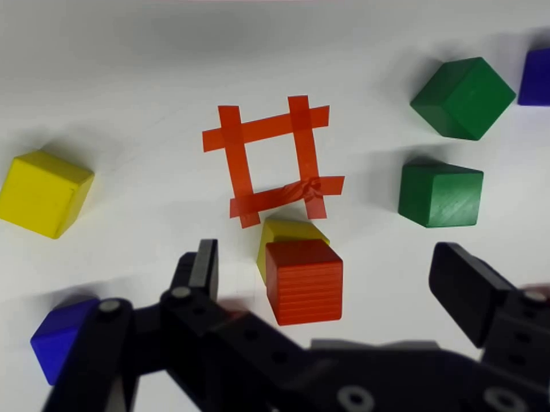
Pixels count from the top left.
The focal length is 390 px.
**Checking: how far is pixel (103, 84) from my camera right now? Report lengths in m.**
0.318 m.

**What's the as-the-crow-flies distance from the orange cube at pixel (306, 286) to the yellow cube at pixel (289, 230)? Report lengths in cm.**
7.6 cm.

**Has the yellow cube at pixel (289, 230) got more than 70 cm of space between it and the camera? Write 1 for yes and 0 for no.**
0

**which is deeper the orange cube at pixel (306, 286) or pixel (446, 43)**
Pixel (446, 43).

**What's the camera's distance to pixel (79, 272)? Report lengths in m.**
0.351 m.

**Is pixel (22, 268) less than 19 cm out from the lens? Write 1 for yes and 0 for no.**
0

